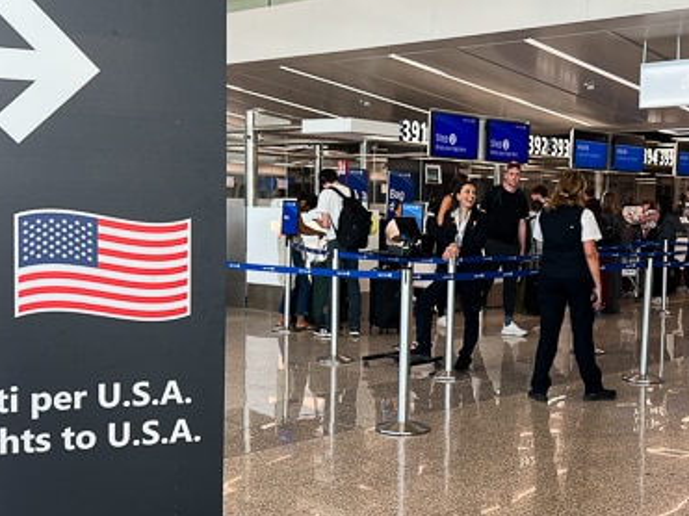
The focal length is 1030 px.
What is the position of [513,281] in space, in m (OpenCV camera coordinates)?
(2.14, 0.29, 12.90)

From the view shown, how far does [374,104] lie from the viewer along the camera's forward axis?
2005 centimetres

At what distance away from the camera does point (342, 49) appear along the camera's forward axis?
14116mm

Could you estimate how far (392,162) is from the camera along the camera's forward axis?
2165cm

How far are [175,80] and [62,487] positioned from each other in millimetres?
805

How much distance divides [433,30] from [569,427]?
725cm

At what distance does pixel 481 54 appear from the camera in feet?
45.4

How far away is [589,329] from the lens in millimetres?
7735

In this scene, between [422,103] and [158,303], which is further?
[422,103]

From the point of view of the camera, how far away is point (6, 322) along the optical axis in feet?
6.26

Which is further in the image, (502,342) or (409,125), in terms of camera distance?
(409,125)

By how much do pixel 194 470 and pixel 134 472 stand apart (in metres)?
0.12

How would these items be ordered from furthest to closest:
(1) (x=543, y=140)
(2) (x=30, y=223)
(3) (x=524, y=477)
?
(1) (x=543, y=140) > (3) (x=524, y=477) > (2) (x=30, y=223)

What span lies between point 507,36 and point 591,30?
1079mm

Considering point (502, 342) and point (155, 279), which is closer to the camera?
point (155, 279)

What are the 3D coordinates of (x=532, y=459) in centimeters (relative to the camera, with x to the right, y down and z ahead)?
(109, 117, 589)

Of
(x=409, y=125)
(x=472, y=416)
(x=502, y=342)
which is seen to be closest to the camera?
(x=472, y=416)

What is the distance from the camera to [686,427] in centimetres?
677

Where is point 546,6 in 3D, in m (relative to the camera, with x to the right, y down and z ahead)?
(2.29, -2.85, 11.56)

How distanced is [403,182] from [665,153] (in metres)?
6.06

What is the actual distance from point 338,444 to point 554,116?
1488 cm

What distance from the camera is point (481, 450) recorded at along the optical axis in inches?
242

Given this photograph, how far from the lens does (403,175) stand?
2031 centimetres
